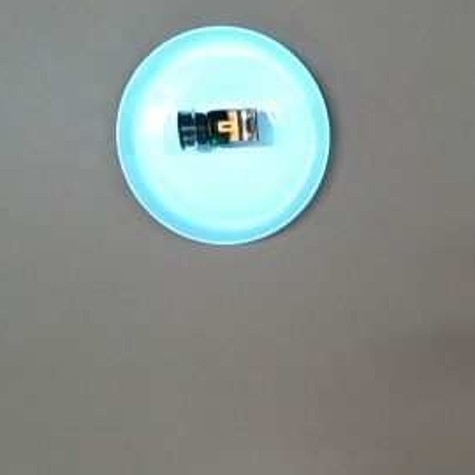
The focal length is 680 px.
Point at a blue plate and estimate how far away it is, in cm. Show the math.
Position in the image: (220, 196)
Edge pixels: (223, 27), (223, 243)
Size in pixels = 243 − 27 = 216 px
Real size ≈ 18.4 cm
Distance from the camera = focal length × real size / size in pixels = 680 × 18.4 / 216 = 57.9 cm
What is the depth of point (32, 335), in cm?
63.7
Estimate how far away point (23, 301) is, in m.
0.632
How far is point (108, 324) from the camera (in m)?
0.633
